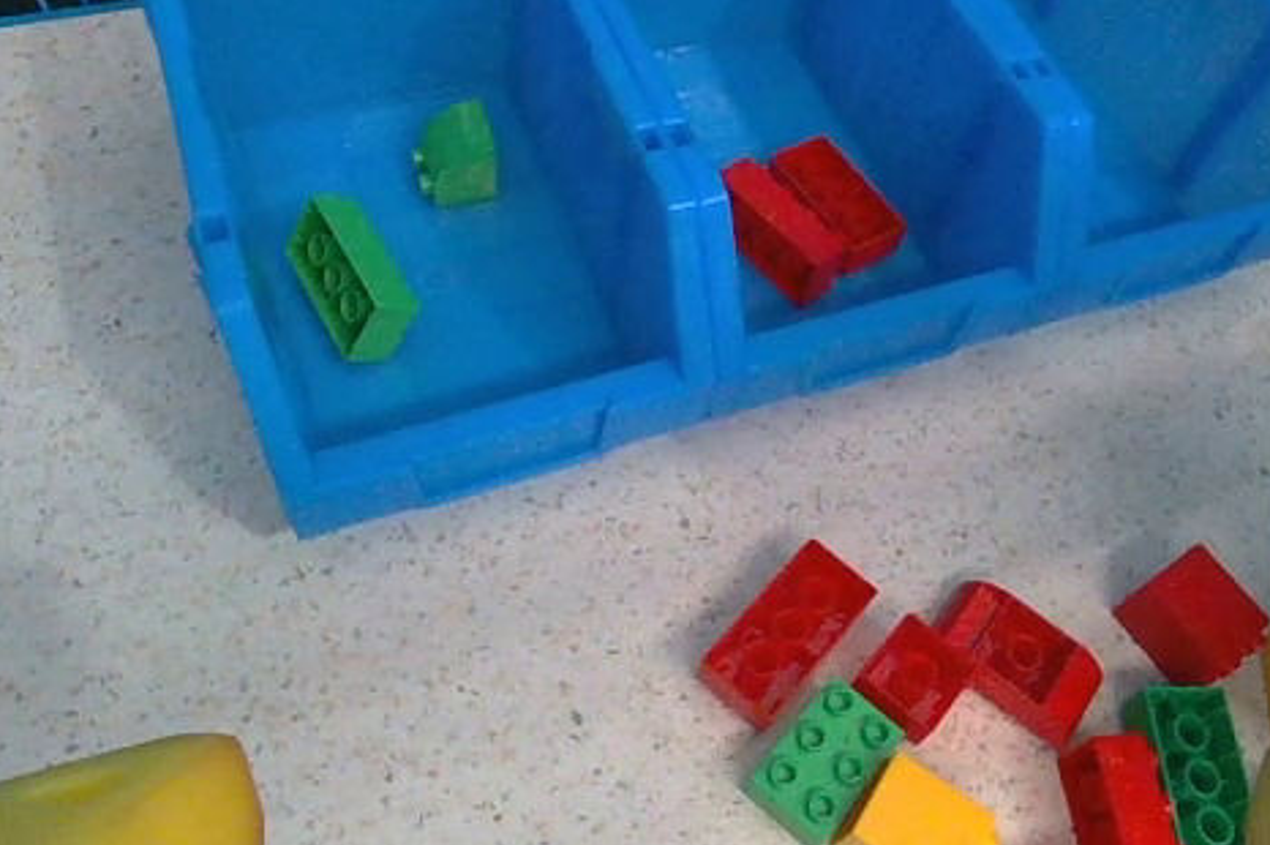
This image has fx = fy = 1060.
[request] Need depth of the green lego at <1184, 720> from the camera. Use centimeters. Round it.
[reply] 38 cm
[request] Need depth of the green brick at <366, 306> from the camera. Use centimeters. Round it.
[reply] 41 cm
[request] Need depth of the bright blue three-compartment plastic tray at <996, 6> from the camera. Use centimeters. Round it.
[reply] 43 cm
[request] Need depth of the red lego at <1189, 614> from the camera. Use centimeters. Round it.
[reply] 39 cm
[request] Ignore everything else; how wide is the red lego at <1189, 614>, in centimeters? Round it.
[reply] 4 cm
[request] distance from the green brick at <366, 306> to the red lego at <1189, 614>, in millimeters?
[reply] 331 mm
